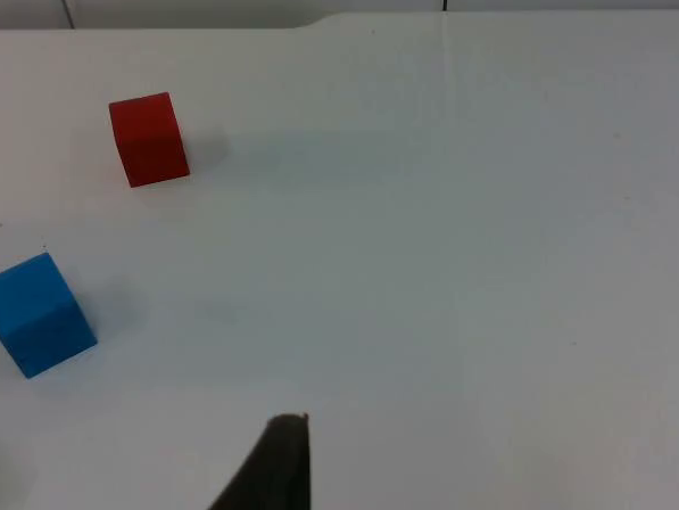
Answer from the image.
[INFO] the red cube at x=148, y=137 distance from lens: 53.7 cm
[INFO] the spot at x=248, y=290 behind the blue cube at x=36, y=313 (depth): 6.8 cm
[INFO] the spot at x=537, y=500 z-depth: 38.9 cm
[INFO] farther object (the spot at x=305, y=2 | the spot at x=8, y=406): the spot at x=305, y=2
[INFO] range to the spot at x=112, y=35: 72.0 cm
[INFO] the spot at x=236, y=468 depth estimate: 40.7 cm
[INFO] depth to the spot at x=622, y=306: 47.7 cm
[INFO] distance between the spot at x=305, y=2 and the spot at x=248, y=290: 38.0 cm
